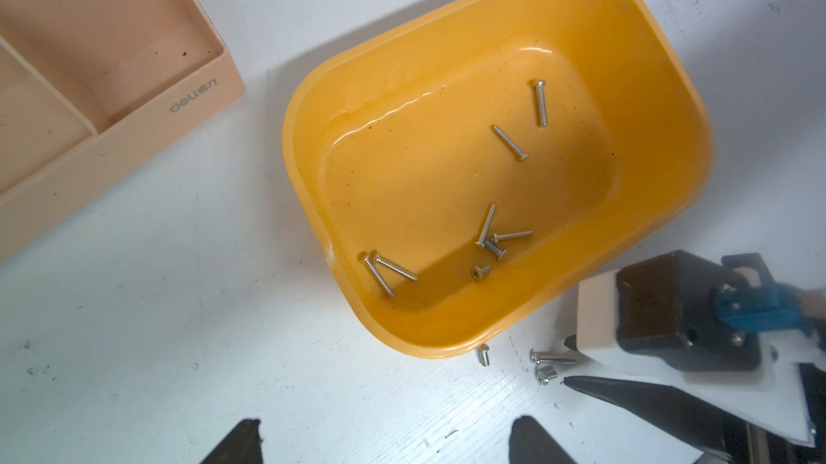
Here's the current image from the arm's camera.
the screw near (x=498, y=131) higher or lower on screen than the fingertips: higher
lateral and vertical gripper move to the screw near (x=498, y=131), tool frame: right by 0.081 m; up by 0.034 m
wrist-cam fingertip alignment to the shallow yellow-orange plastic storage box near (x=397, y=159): right by 0.005 m; up by 0.019 m
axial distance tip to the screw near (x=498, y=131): 0.207 m
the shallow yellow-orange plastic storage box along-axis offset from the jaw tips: 0.188 m
